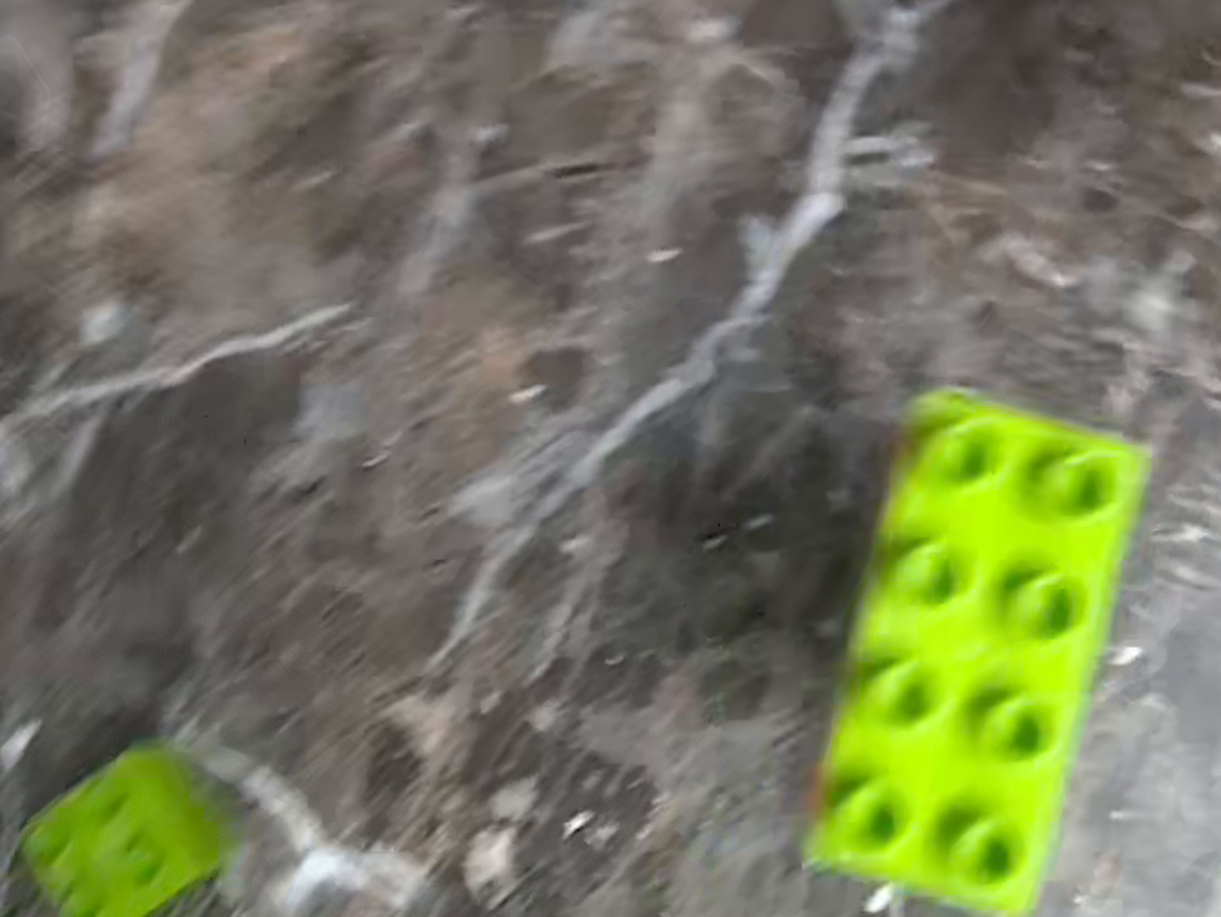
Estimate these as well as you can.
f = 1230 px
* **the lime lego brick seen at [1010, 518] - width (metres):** 0.033
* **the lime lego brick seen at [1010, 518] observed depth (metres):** 0.170
